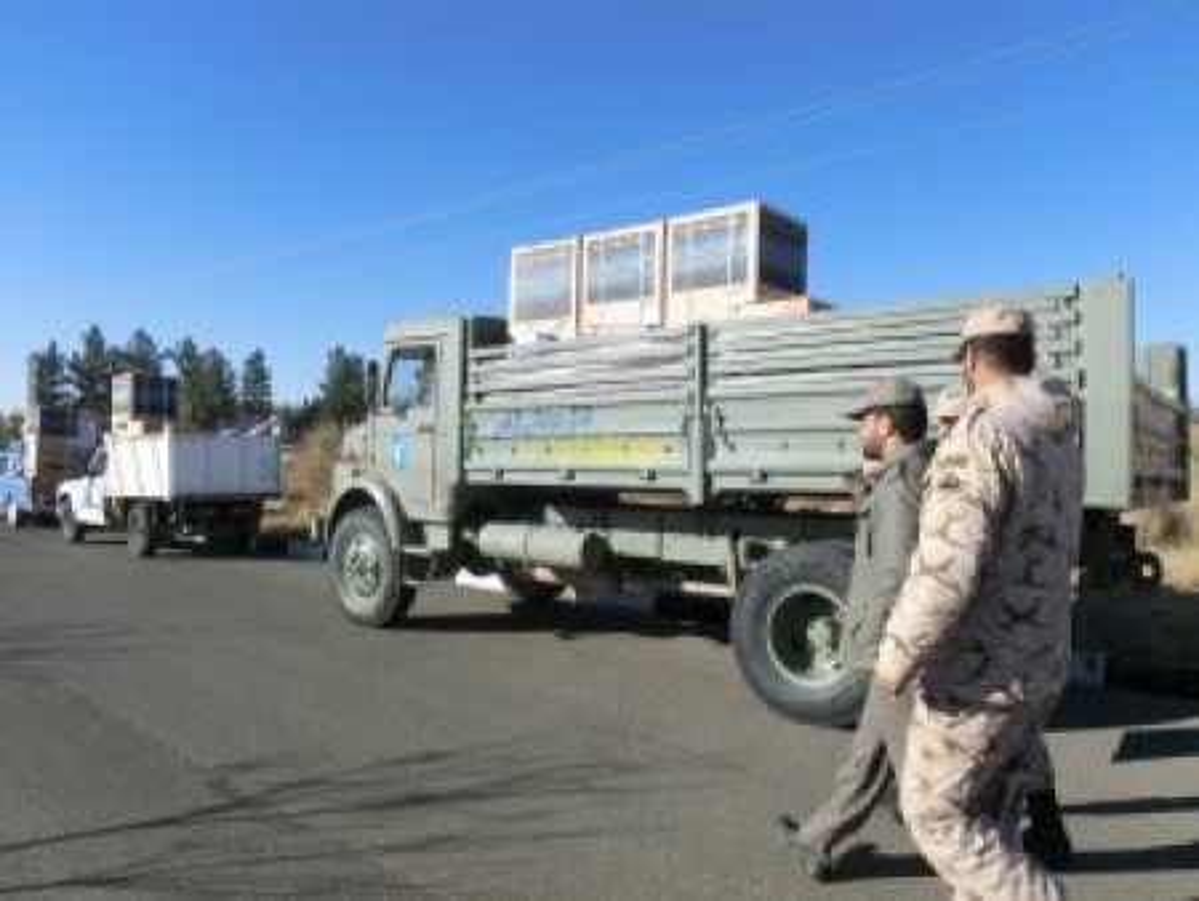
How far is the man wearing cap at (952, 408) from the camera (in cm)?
471.5
